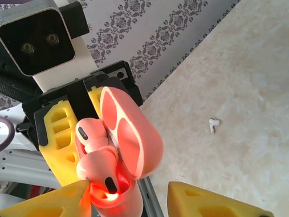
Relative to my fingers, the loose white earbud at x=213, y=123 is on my right.
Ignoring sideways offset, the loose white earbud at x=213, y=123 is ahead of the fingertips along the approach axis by 34cm.
